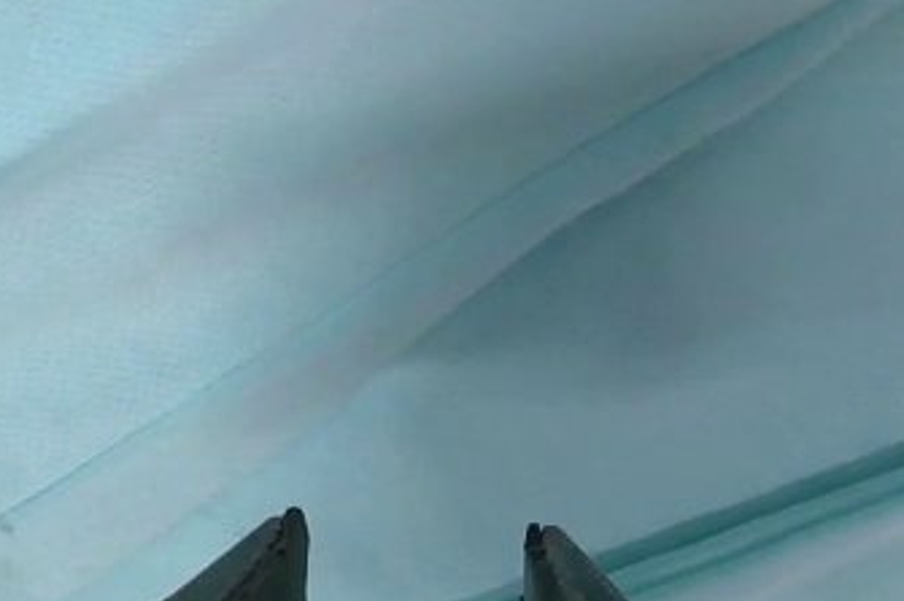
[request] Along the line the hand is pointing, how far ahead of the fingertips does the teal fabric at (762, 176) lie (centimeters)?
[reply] about 6.1 centimeters
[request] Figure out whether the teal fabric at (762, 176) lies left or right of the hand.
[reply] right
